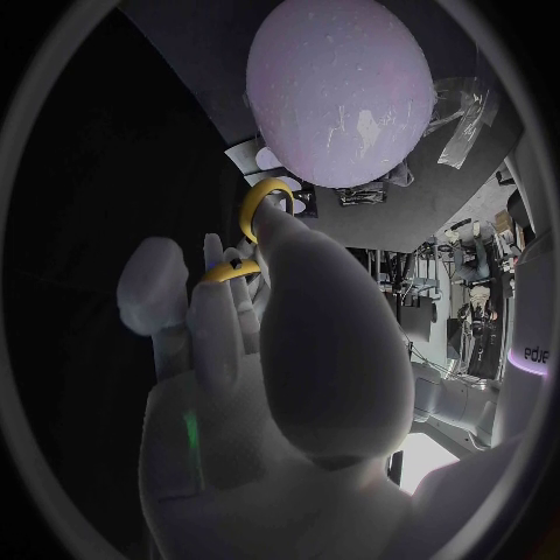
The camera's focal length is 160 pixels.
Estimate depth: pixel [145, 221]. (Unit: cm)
39.1 cm
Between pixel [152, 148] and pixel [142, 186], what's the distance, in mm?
111 mm
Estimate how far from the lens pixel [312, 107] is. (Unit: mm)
77 mm
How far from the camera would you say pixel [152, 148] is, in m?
0.354 m
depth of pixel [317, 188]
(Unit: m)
0.390 m
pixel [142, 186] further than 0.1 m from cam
yes
